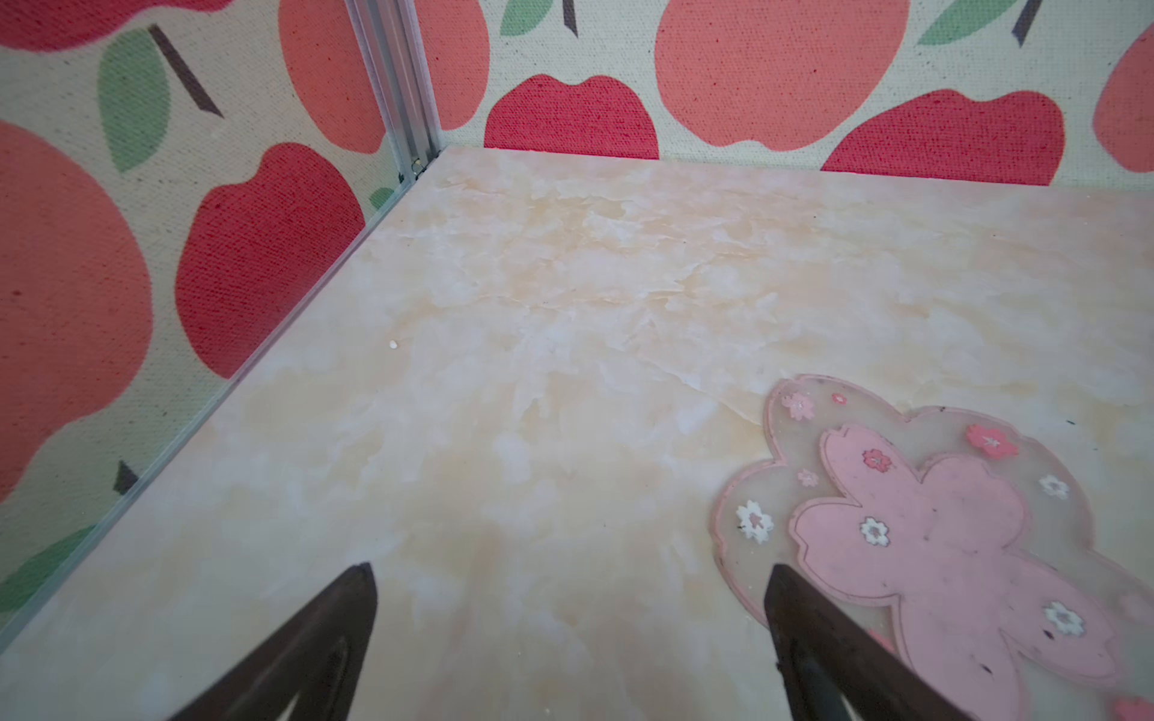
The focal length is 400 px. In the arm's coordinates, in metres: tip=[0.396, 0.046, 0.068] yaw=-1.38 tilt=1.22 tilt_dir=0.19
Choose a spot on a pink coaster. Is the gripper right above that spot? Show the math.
Pink coaster: pixel (927, 514)
Spot straight below the gripper: (573, 635)
Error right in the image: about 0.142 m
Error up in the image: about 0.037 m
Image right, in the arm's axes = (cos(yaw), sin(yaw)) = (cos(-1.38), sin(-1.38)) = (0.190, -0.982)
Image up, in the arm's axes = (-sin(yaw), cos(yaw)) = (0.982, 0.190)
Move = error right * image right + error up * image up = 0.142 * (0.190, -0.982) + 0.037 * (0.982, 0.190) = (0.063, -0.132) m
Target = tip + move = (0.396, 0.046) + (0.063, -0.132) = (0.459, -0.086) m
Length of the move = sqrt(0.063^2 + (-0.132)^2) = 0.146 m
Lined up (within 0.02 m)? 0.146 >= 0.02, so no
